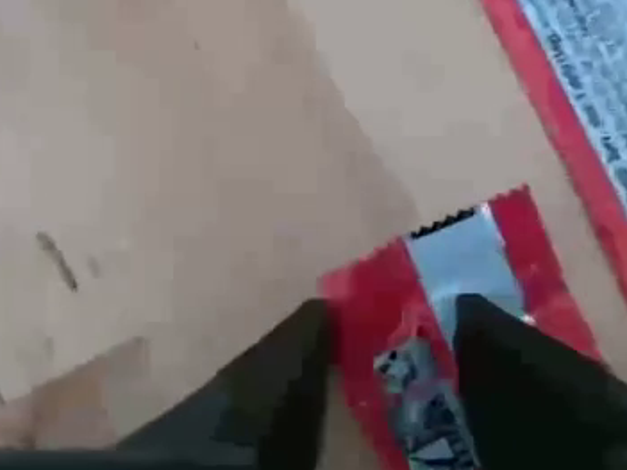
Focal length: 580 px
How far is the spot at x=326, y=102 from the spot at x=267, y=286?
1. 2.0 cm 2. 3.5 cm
2. 3.5 cm
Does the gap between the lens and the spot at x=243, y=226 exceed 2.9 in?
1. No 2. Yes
2. Yes
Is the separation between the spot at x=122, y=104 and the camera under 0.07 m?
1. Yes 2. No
2. No
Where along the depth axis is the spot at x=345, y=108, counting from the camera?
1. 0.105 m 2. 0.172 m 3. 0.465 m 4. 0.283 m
1. 0.105 m
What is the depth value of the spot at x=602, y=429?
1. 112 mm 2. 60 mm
2. 60 mm
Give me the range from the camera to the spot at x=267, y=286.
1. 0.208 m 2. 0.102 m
2. 0.102 m
